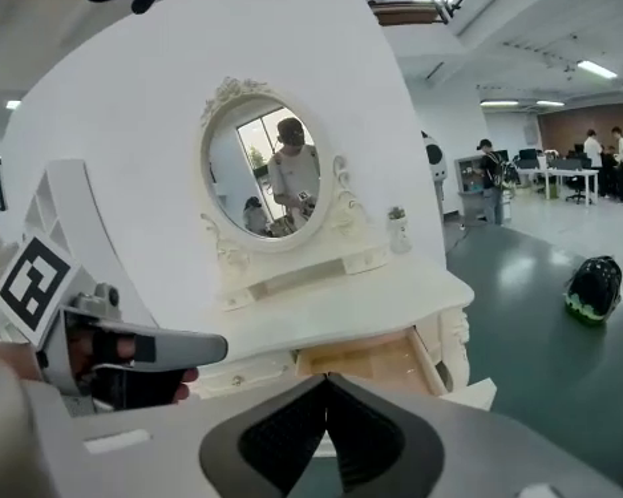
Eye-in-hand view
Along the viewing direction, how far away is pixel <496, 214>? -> It's 247.8cm away.
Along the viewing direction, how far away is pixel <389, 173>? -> It's 71.4cm away.
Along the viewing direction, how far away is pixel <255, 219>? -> It's 83.4cm away.
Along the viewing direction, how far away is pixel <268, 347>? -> It's 47.9cm away.
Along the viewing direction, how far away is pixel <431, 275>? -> It's 49.9cm away.
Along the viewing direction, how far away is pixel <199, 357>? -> It's 13.8cm away.
